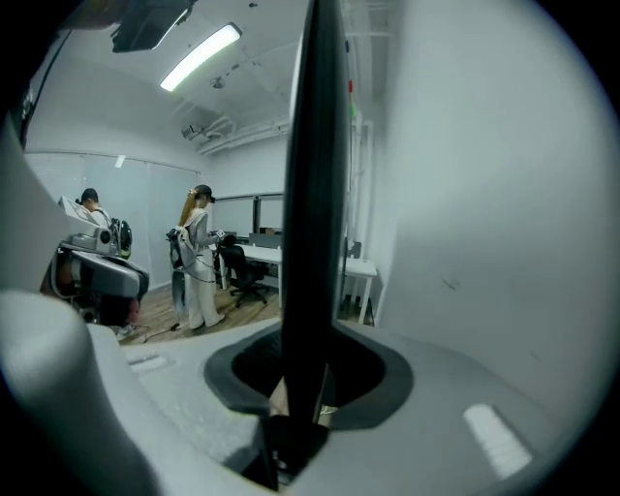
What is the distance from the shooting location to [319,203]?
0.061 meters

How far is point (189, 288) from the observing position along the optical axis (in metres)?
1.335

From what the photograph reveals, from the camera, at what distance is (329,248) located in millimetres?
64

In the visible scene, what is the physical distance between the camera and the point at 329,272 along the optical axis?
6.6cm

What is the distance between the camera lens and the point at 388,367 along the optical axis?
47 mm

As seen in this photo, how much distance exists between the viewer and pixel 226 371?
0.144 feet

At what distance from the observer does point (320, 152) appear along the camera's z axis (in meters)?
0.057

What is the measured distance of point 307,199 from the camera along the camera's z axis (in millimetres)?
61

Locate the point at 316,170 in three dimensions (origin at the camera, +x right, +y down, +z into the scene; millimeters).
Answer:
(2, -34, 59)

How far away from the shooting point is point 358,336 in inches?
2.76
